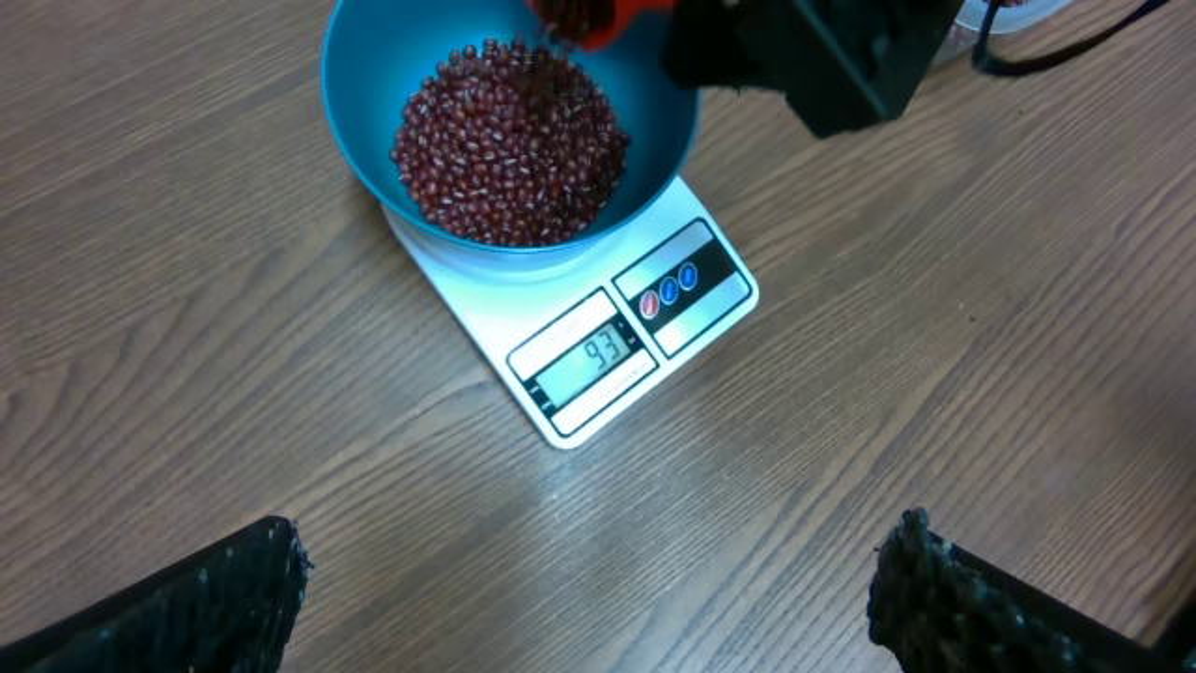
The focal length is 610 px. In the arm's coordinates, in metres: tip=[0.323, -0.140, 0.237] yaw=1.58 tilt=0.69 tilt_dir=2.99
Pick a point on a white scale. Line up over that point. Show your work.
White scale: pixel (591, 324)
Going straight down, the gripper lands at: (539, 498)
Gap right in the image ~ 0.025 m
Gap up in the image ~ 0.092 m
Image right, in the arm's axes = (cos(yaw), sin(yaw)) = (cos(1.58), sin(1.58)) = (-0.009, 1.000)
Image up, in the arm's axes = (-sin(yaw), cos(yaw)) = (-1.000, -0.009)
Move = gap right * image right + gap up * image up = 0.025 * (-0.009, 1.000) + 0.092 * (-1.000, -0.009) = (-0.092, 0.024) m
Target = tip + move = (0.323, -0.140) + (-0.092, 0.024) = (0.231, -0.116) m
Length of the move = sqrt((-0.092)**2 + 0.024**2) = 0.095 m
Lined up already (within 0.02 m)? 0.095 >= 0.02, so no
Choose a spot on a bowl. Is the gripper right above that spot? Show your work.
Bowl: pixel (393, 36)
Going straight down, the gripper lands at: (539, 498)
Gap right in the image ~ -0.080 m
Gap up in the image ~ 0.218 m
Image right, in the arm's axes = (cos(yaw), sin(yaw)) = (cos(1.58), sin(1.58)) = (-0.009, 1.000)
Image up, in the arm's axes = (-sin(yaw), cos(yaw)) = (-1.000, -0.009)
Move = gap right * image right + gap up * image up = -0.080 * (-0.009, 1.000) + 0.218 * (-1.000, -0.009) = (-0.217, -0.082) m
Target = tip + move = (0.323, -0.140) + (-0.217, -0.082) = (0.106, -0.222) m
Length of the move = sqrt((-0.217)**2 + (-0.082)**2) = 0.232 m
Lined up (within 0.02 m)? 0.232 >= 0.02, so no
